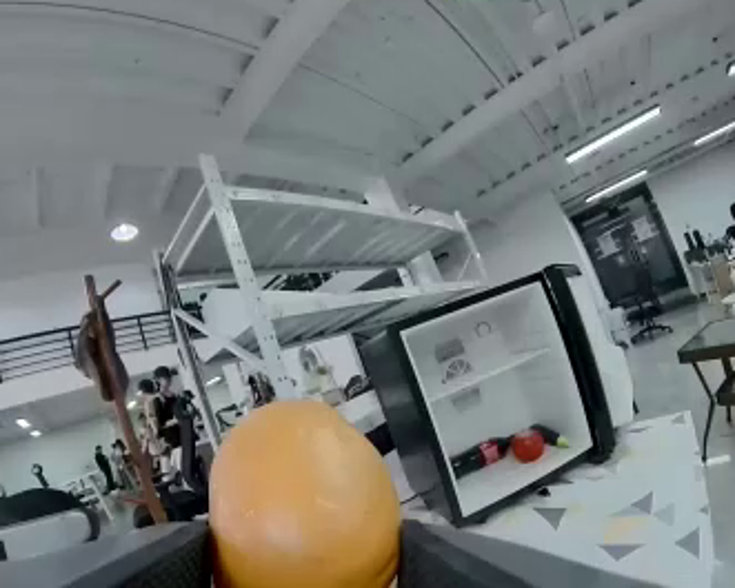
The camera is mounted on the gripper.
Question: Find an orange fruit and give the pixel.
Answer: (305, 509)

